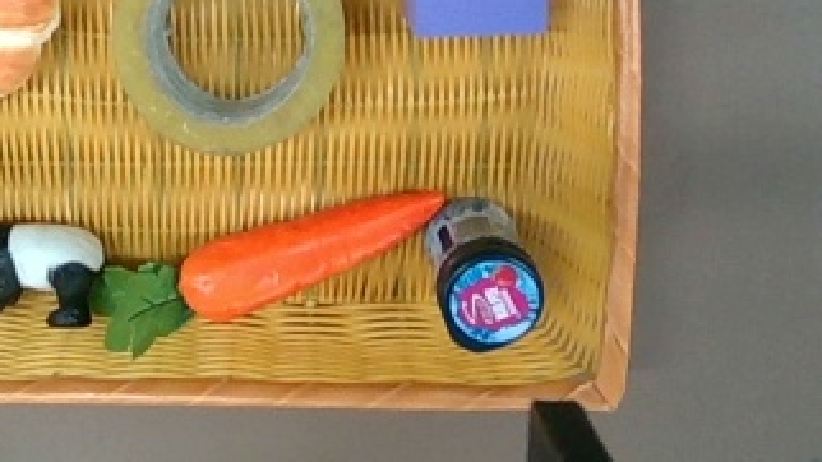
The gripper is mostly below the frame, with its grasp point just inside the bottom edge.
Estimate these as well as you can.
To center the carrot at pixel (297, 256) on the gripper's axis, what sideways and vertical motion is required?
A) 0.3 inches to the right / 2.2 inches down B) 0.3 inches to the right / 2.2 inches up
A
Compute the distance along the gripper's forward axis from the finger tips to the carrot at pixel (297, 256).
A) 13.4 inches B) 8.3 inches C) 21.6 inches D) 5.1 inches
A
